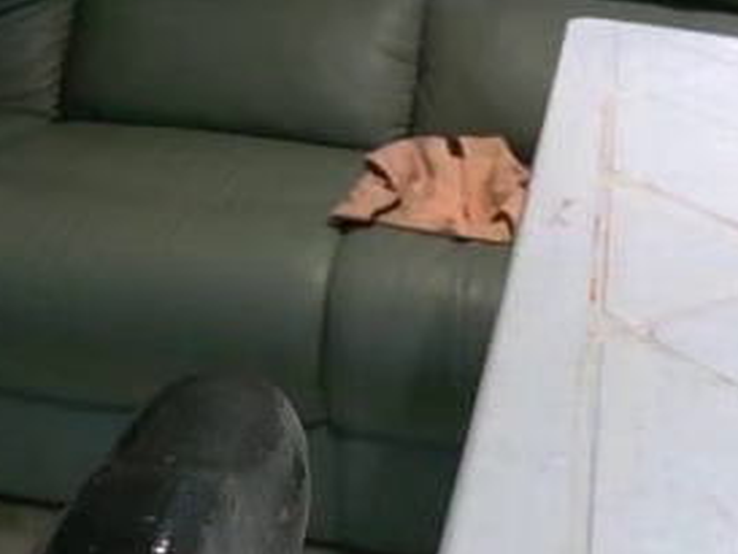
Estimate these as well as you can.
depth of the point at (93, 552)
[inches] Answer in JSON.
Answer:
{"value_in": 2.8}
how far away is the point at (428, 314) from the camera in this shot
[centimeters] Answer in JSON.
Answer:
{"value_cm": 105.2}
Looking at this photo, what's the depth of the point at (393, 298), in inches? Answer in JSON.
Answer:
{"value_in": 41.6}
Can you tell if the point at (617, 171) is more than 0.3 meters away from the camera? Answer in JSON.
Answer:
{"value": true}
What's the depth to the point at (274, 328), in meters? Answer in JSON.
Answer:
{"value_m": 1.084}
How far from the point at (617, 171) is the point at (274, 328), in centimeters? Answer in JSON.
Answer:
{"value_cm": 59.8}
